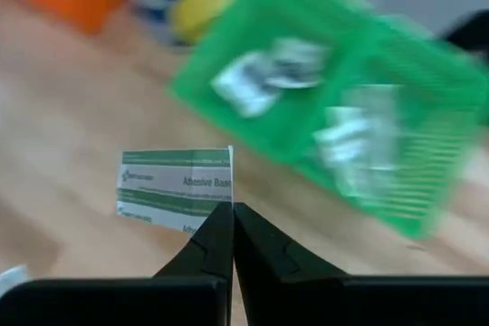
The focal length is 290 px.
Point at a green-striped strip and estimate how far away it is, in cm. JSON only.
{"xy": [196, 207], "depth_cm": 12.3}
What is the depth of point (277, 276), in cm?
5.8
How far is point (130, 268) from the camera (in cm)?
26.9
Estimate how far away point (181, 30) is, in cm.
25.5
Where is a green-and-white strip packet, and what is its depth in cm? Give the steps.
Location: (175, 182)
Opposite edges: (174, 150), (174, 228)
Apparent size = 228 - 150 = 78 px
Actual size ≈ 3.5 cm
Distance = focal length · actual size / apparent size = 290 · 3.5 / 78 = 13.0 cm
